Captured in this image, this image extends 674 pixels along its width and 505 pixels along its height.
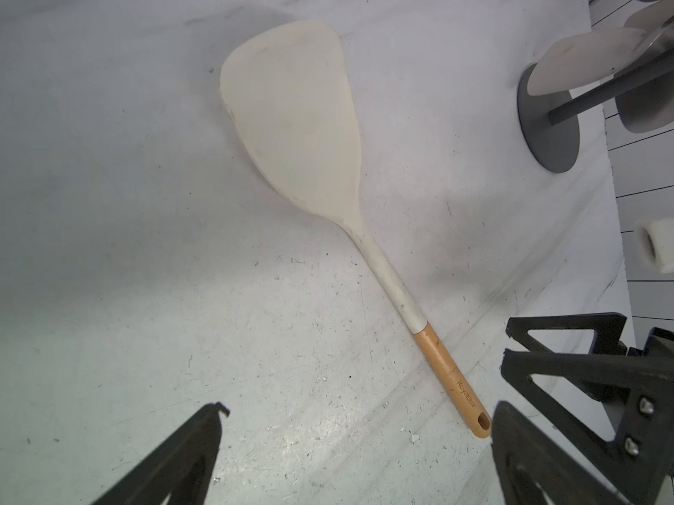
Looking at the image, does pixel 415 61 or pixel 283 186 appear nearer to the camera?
pixel 283 186

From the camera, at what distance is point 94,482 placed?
6.07 inches

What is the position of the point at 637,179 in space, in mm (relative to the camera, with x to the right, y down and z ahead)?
(518, -118, 473)

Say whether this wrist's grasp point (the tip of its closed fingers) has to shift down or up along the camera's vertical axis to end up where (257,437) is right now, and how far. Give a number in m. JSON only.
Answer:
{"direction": "down", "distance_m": 0.065}

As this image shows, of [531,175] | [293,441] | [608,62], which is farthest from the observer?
[531,175]

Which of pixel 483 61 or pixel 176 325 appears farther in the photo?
pixel 483 61

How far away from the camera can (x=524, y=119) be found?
13.52 inches

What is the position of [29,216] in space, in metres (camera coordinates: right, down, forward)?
(-0.158, -0.017, 0.151)

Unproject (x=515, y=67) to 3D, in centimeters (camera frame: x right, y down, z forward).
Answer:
(22.5, -21.8, 35.3)

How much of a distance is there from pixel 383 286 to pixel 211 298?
134 millimetres

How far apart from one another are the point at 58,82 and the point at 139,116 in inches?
1.49

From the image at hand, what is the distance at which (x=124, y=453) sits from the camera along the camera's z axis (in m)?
0.16

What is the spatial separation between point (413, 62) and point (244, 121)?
0.18 meters

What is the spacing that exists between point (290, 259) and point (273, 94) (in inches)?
4.41

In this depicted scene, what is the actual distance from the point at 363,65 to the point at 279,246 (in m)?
0.17

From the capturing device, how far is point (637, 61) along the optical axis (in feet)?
0.94

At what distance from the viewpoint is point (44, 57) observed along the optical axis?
0.16 meters

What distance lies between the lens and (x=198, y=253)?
0.18 m

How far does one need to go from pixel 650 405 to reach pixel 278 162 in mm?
247

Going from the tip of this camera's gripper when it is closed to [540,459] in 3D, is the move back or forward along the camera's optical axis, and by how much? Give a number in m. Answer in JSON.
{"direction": "back", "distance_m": 0.027}

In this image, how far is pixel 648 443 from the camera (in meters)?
0.13

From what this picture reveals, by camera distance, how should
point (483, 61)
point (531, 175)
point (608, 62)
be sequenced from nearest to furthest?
1. point (608, 62)
2. point (483, 61)
3. point (531, 175)

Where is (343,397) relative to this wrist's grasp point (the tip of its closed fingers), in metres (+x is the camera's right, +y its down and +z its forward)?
(0.003, 0.055, 0.124)

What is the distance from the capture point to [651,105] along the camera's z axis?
0.32 m

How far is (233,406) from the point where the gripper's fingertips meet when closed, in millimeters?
122

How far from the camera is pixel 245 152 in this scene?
7.91 inches

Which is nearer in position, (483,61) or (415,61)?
(415,61)
